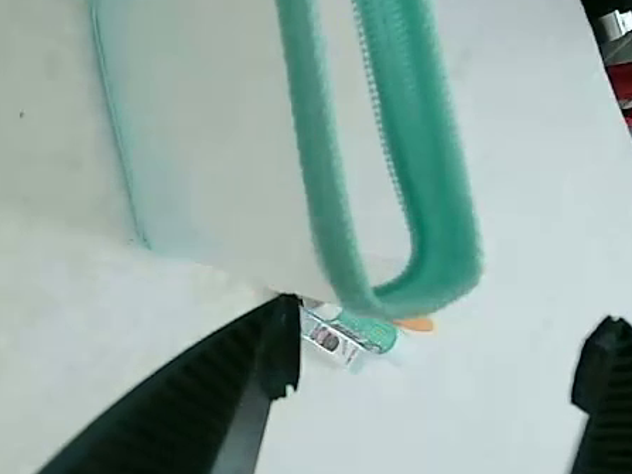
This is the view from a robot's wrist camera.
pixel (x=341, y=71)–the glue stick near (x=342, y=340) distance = 146mm
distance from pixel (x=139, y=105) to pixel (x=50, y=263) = 80mm
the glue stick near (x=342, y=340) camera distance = 341mm
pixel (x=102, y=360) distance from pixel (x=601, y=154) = 365mm
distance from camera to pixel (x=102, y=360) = 298mm
